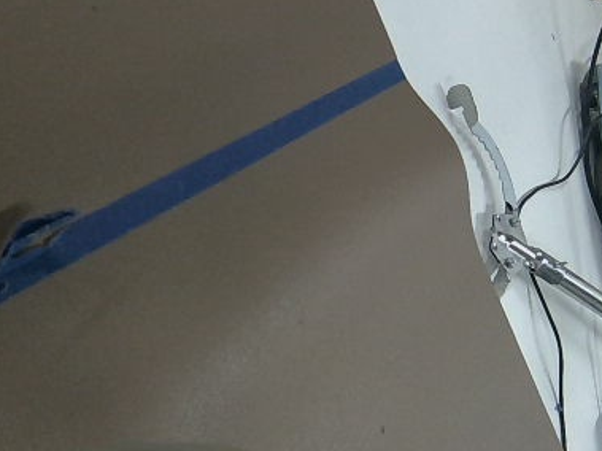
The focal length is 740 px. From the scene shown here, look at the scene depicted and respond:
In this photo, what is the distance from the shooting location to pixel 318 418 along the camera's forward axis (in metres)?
0.26

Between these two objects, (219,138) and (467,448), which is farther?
(467,448)

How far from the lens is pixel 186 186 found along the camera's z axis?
246 mm

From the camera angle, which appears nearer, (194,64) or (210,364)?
(210,364)

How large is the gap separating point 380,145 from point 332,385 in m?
0.11

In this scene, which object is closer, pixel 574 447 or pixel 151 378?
pixel 151 378

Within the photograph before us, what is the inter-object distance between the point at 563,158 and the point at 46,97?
0.58 metres

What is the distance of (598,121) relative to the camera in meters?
0.73

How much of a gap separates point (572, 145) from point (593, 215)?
0.237 feet

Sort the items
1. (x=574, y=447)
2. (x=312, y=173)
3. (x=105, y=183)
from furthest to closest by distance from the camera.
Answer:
(x=574, y=447), (x=312, y=173), (x=105, y=183)

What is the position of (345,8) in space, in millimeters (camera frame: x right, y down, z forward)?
(20, -95, 330)

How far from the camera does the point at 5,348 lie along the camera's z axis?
193 mm

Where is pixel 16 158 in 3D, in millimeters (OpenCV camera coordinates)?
(-77, -18, 208)

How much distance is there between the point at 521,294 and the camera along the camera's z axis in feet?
1.95

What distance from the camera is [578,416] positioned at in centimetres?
62.2

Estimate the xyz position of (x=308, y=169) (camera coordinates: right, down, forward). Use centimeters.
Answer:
(0.3, -2.2, 29.0)

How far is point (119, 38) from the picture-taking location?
0.24 metres

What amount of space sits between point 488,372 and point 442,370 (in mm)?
38

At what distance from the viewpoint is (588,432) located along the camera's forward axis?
62.8cm

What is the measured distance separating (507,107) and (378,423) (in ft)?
1.38

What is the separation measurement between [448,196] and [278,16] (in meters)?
0.12

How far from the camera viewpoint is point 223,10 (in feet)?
0.91

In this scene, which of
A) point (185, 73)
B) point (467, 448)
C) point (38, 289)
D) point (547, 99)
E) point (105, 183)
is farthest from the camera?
point (547, 99)
